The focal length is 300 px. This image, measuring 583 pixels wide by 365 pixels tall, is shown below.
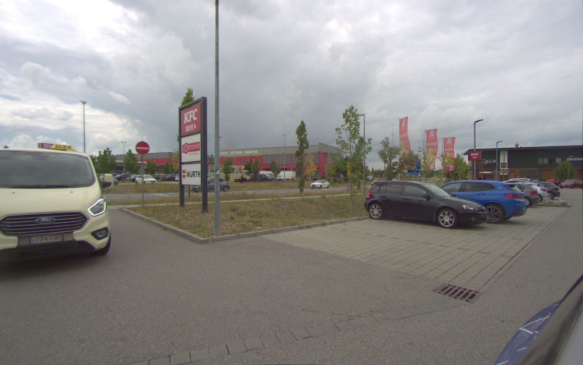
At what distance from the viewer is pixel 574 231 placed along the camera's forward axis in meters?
8.86

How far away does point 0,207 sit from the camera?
4255 millimetres

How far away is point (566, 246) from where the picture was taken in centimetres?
682

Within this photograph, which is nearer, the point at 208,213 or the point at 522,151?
the point at 208,213

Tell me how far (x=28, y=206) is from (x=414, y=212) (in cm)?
1017

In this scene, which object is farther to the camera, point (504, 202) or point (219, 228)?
point (504, 202)

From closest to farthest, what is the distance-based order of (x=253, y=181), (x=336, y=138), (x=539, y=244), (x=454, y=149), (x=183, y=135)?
(x=539, y=244), (x=183, y=135), (x=336, y=138), (x=454, y=149), (x=253, y=181)

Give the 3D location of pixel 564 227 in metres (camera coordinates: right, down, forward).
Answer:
(8.84, 1.48, 9.63)

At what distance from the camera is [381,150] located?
2195 cm

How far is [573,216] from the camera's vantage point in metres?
12.7

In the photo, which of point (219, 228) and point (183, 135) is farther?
point (183, 135)

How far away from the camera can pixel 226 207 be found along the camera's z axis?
13230mm

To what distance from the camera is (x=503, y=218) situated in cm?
1065

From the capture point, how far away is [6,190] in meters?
4.55

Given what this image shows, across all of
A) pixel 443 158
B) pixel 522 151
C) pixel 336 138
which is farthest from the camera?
pixel 522 151

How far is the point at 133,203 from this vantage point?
16476mm

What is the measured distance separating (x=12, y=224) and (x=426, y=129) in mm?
32241

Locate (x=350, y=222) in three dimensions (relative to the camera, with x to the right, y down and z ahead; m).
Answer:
(2.16, 1.42, 10.33)

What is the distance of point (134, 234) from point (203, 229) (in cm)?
171

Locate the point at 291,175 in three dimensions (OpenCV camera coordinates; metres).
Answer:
(0.91, -0.95, 73.38)

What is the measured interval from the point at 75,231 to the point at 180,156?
9.16 m

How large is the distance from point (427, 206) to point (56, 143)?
10.3 metres

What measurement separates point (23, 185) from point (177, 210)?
23.7ft
